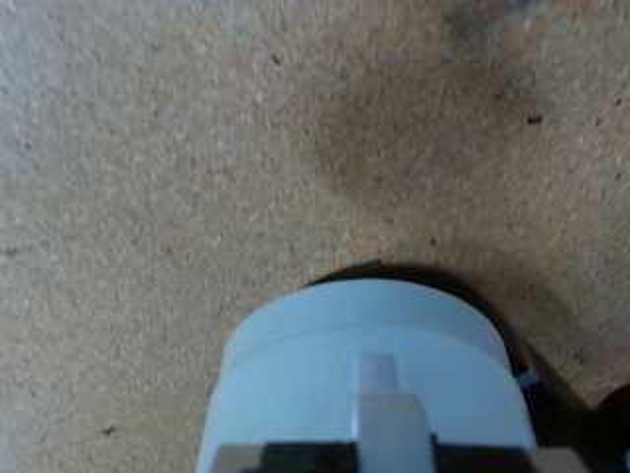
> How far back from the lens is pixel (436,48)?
197 millimetres
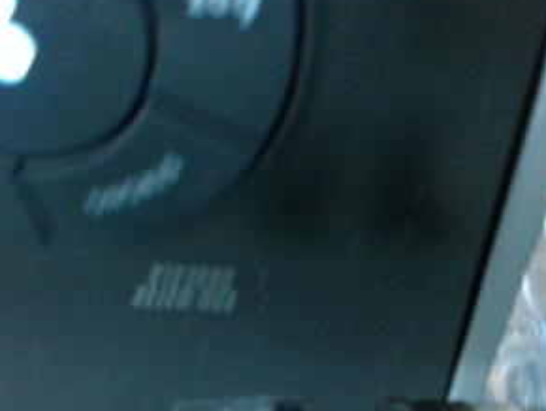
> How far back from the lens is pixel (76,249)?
76 millimetres
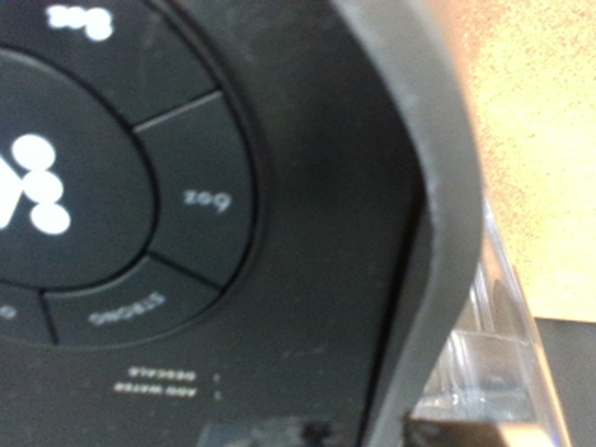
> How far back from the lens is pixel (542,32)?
365 millimetres
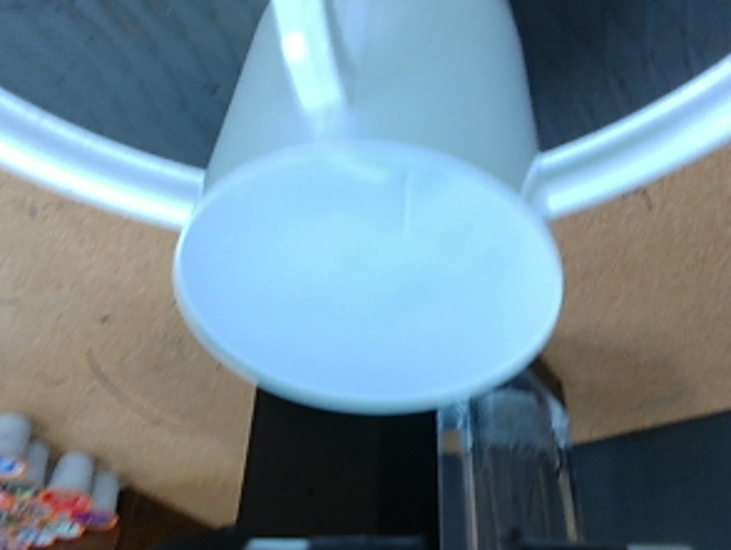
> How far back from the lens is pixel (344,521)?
493 millimetres
